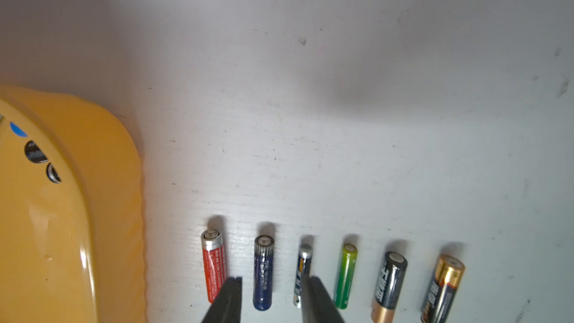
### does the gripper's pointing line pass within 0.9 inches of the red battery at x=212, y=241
no

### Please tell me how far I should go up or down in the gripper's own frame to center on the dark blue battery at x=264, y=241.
down by 3.7 centimetres

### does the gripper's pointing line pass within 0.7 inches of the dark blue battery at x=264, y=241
no

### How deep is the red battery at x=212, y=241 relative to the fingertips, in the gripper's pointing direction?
5.5 centimetres

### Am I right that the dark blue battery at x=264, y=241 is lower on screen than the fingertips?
no

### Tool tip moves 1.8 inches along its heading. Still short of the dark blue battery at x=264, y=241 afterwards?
yes

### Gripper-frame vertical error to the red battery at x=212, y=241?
down by 3.3 centimetres

